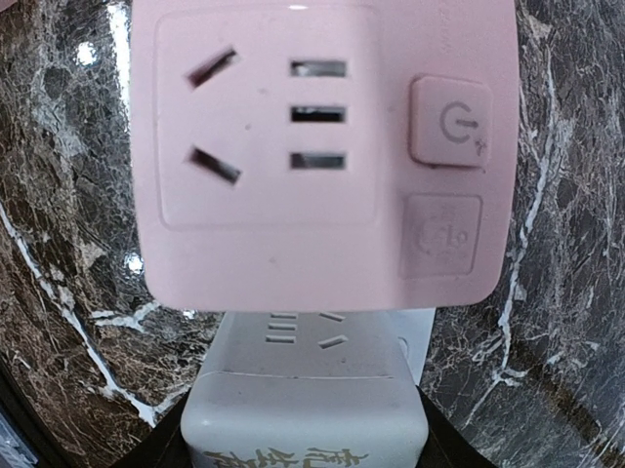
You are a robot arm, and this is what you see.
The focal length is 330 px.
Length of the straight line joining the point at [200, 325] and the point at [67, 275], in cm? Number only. 7.6
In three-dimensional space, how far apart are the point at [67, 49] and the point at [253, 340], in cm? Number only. 15.0
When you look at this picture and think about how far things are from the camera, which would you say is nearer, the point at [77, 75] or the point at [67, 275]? point at [77, 75]
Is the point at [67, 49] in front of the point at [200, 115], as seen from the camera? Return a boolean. false
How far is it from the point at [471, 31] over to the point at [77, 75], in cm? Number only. 15.3
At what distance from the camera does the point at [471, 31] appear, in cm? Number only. 3.8
